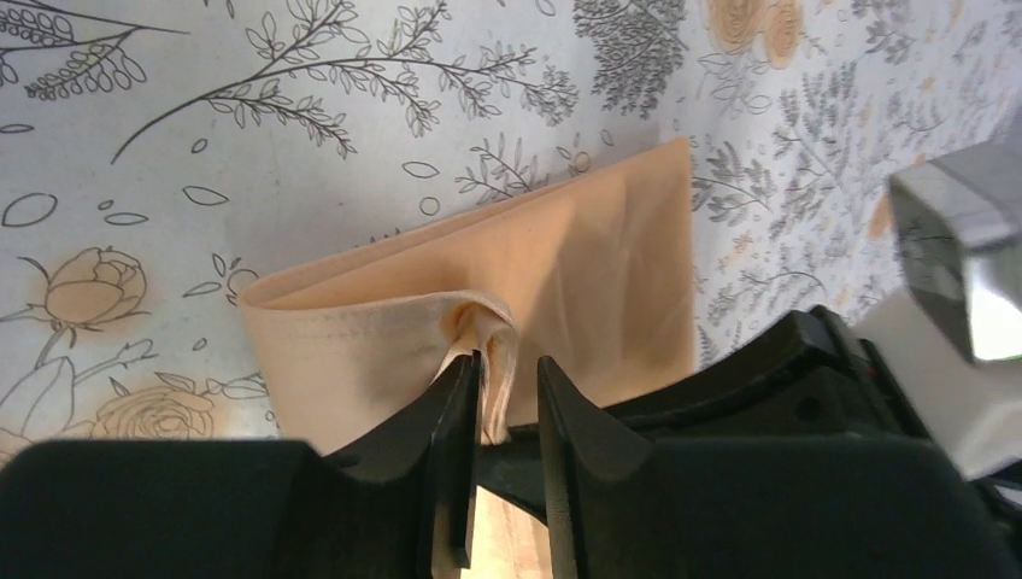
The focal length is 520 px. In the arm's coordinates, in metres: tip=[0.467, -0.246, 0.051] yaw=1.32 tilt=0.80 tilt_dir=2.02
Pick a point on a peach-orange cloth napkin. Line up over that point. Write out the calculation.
Peach-orange cloth napkin: at (547, 274)
Going straight down, the gripper lands at: (484, 346)
Error right in the picture ≈ 0.035 m
Error up in the picture ≈ 0.012 m
Picture right, in the arm's axes = (cos(yaw), sin(yaw)) = (cos(1.32), sin(1.32)) = (0.248, 0.969)
Picture up, in the arm's axes = (-sin(yaw), cos(yaw)) = (-0.969, 0.248)
Move = error right · picture right + error up · picture up = 0.035 · (0.248, 0.969) + 0.012 · (-0.969, 0.248) = (-0.003, 0.037) m
New position = tip + move = (0.467, -0.246) + (-0.003, 0.037) = (0.464, -0.209) m
Distance to move = √((-0.003)² + 0.037²) = 0.037 m
Lined up to begin with (within 0.02 m)? 0.037 ≥ 0.02, so no
